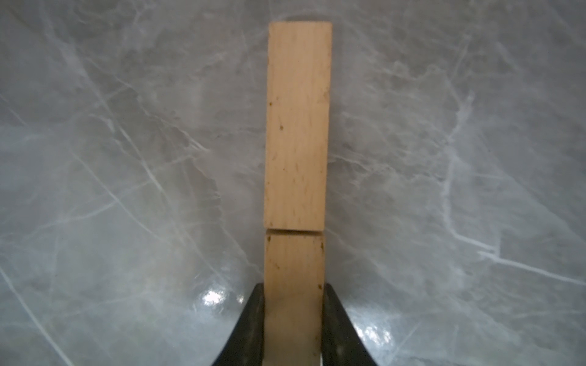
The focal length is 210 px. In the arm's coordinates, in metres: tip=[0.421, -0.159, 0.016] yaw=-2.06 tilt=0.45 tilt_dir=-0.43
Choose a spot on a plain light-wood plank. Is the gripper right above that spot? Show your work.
Plain light-wood plank: pixel (300, 41)
Spot straight below the gripper: (291, 296)
Gap right in the picture: about 0.005 m
Gap up in the picture: about 0.100 m
Picture right, in the arm's axes = (cos(yaw), sin(yaw)) = (cos(-2.06), sin(-2.06)) = (-0.470, -0.883)
Picture up, in the arm's axes = (-sin(yaw), cos(yaw)) = (0.883, -0.470)
Move = gap right * picture right + gap up * picture up = 0.005 * (-0.470, -0.883) + 0.100 * (0.883, -0.470) = (0.086, -0.051) m
New position = tip + move = (0.421, -0.159) + (0.086, -0.051) = (0.507, -0.210) m
Length of the move = sqrt(0.086^2 + (-0.051)^2) = 0.100 m
Lined up (within 0.02 m)? 0.100 >= 0.02, so no
